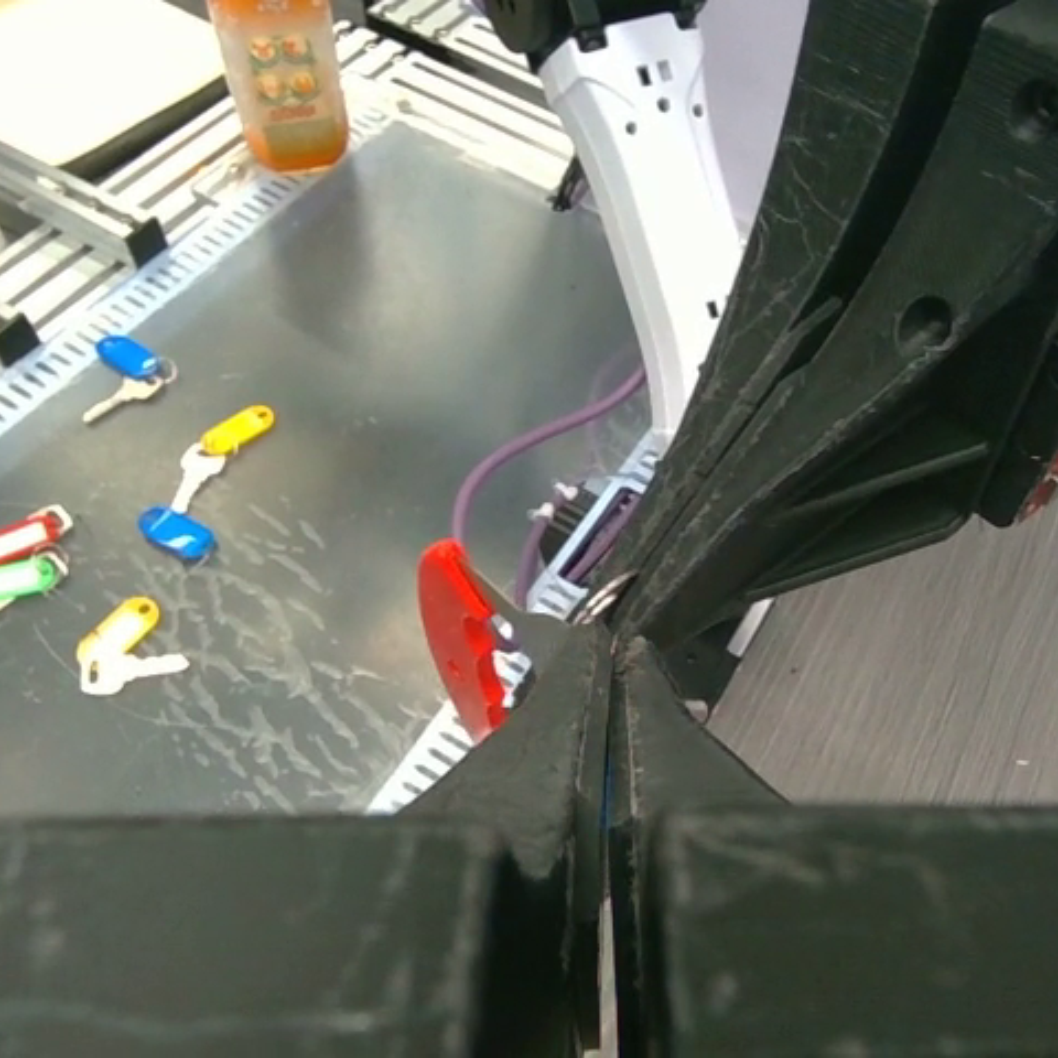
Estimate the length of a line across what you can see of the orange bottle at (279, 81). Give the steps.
Physical size ≈ 7.6 cm
Opposite edges: (229, 89), (338, 73)
Apparent size = √((338 - 229)² + (89 - 73)²) = 110 px
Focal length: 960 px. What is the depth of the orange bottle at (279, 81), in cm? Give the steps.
Depth = focal length × physical size / apparent size = 960 × 7.6 / 110 = 66.3 cm
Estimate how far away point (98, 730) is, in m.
0.498
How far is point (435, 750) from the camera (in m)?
0.515
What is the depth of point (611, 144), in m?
0.413
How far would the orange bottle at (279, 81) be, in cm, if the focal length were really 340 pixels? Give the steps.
Depth = focal length × physical size / apparent size = 340 × 7.6 / 110 = 23.5 cm
